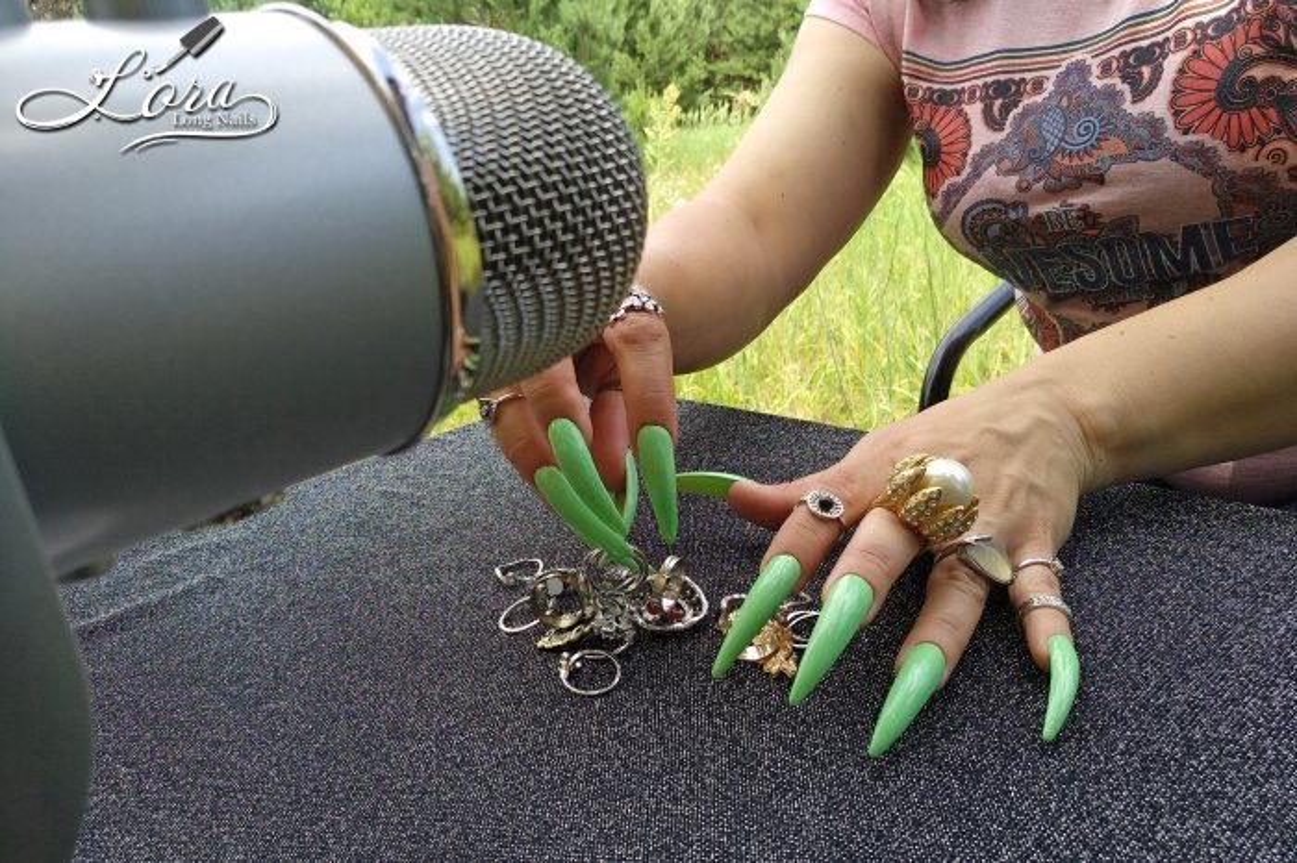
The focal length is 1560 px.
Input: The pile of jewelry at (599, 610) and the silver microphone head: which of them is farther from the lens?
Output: pile of jewelry
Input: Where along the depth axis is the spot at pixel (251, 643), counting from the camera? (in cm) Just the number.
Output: 68.1
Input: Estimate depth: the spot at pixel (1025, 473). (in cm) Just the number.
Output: 66.1
